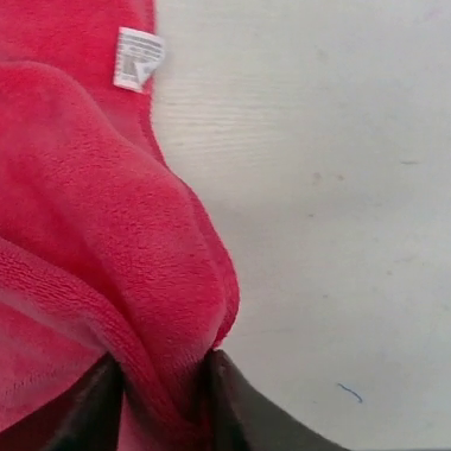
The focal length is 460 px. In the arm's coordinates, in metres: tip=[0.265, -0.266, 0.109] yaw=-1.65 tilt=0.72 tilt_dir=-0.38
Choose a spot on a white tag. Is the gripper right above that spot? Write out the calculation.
White tag: at (141, 51)
Going straight down, the gripper lands at: (167, 357)
Error right in the picture ~ 0.006 m (measured in the arm's xy plane; from this camera angle, the point appears left of the landing spot)
Error up in the picture ~ 0.117 m
Picture right, in the arm's axes = (cos(yaw), sin(yaw)) = (cos(-1.65), sin(-1.65)) = (-0.079, -0.997)
Picture up, in the arm's axes = (-sin(yaw), cos(yaw)) = (0.997, -0.079)
Move = error right * picture right + error up * picture up = 0.006 * (-0.079, -0.997) + 0.117 * (0.997, -0.079) = (0.116, -0.015) m
Goal = tip + move = (0.265, -0.266) + (0.116, -0.015) = (0.381, -0.281) m
Length of the move = sqrt(0.116**2 + (-0.015)**2) = 0.117 m
Lined up (within 0.02 m)? 0.117 >= 0.02, so no
